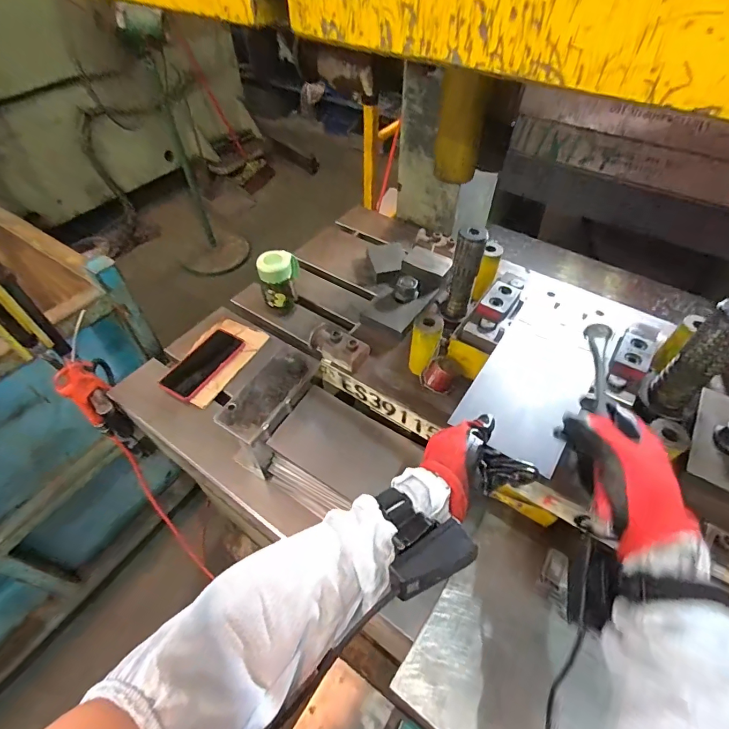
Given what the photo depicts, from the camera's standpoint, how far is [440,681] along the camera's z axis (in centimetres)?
49.4

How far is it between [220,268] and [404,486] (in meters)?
2.611

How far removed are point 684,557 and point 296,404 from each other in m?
0.481

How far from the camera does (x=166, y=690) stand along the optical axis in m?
0.224

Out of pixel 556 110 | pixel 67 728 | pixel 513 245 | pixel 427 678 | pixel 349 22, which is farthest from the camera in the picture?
pixel 513 245

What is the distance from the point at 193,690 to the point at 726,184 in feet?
1.609

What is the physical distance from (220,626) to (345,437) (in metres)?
0.351

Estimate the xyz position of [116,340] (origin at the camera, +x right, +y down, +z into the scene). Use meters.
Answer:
(-0.618, -0.061, 1.027)

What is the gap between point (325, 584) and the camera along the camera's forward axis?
1.003 feet

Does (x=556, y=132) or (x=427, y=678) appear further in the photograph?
(x=427, y=678)

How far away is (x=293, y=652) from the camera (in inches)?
11.47

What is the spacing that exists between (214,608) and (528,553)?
46.5 cm

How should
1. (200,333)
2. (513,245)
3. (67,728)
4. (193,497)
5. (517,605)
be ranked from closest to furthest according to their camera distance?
1. (67,728)
2. (517,605)
3. (200,333)
4. (513,245)
5. (193,497)

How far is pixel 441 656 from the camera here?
0.509 m

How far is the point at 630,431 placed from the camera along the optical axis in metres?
0.379

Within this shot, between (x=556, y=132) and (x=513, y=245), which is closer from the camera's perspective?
(x=556, y=132)

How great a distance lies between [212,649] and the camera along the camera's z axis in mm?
255

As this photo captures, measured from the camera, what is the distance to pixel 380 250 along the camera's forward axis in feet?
3.357

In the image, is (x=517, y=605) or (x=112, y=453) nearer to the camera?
(x=517, y=605)

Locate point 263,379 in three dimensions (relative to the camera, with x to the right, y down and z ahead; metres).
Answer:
(-0.149, 0.022, 0.607)

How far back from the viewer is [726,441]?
0.527 meters

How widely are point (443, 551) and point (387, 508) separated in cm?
5.9

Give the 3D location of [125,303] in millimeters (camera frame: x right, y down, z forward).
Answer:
(-579, -149, 999)
